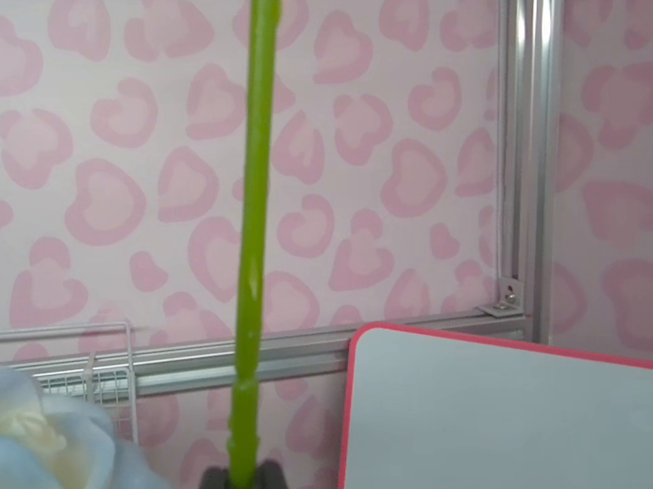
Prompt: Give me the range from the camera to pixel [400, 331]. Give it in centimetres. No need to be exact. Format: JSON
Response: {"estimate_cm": 45}

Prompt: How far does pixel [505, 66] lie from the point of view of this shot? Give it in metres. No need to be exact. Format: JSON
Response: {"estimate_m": 0.52}

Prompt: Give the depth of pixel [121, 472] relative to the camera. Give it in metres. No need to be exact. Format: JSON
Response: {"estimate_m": 0.12}

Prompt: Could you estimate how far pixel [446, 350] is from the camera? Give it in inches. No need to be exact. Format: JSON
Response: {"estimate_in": 17}

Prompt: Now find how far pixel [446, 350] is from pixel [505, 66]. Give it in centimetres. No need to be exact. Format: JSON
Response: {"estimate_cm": 28}

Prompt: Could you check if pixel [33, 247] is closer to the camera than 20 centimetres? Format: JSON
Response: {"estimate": false}

